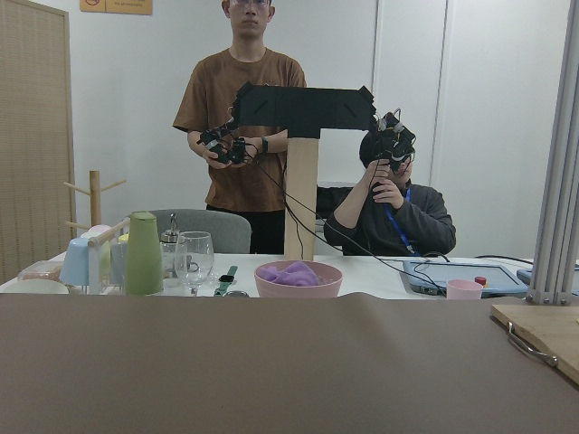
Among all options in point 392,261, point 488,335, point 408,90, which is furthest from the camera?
point 408,90

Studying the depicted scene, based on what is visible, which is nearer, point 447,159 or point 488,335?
point 488,335

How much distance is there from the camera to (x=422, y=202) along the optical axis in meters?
1.637

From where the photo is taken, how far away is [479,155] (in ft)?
8.702

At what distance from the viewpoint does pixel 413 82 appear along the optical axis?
2.546 meters

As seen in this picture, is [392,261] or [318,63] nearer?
[392,261]

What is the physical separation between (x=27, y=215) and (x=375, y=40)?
6.799 feet

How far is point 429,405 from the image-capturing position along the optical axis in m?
0.453

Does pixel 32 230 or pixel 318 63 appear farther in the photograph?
pixel 318 63

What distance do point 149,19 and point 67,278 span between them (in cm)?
198.2

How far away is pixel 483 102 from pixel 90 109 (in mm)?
2354

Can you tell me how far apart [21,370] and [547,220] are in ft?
2.667

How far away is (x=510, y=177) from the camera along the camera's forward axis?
269.0 centimetres

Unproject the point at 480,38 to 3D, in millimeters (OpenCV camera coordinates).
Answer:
(1149, -1092, 2529)

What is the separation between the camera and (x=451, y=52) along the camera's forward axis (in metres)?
2.529

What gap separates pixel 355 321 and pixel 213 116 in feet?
3.856

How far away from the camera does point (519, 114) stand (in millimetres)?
2623

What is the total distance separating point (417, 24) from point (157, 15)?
150.2 cm

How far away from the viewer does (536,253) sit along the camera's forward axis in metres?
0.747

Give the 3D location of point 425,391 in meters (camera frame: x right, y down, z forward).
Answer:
(0.155, 0.196, 0.480)

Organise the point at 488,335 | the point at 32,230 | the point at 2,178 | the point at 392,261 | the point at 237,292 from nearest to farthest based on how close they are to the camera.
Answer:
1. the point at 488,335
2. the point at 237,292
3. the point at 392,261
4. the point at 2,178
5. the point at 32,230

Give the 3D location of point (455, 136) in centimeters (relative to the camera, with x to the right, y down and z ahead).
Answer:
(102.9, -51.4, 261.9)

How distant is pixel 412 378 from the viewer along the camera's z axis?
50.4 centimetres
